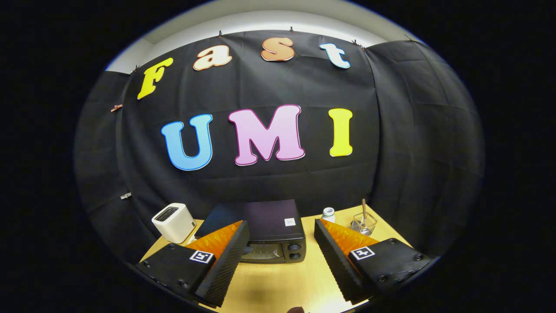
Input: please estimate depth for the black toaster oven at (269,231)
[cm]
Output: 36.3 cm
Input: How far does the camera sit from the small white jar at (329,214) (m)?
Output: 0.450 m
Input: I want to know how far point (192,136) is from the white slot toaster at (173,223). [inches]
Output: 20.9 in
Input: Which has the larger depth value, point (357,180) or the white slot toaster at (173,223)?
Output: point (357,180)
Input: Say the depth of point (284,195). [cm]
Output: 82.1 cm
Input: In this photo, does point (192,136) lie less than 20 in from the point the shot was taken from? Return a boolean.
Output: false
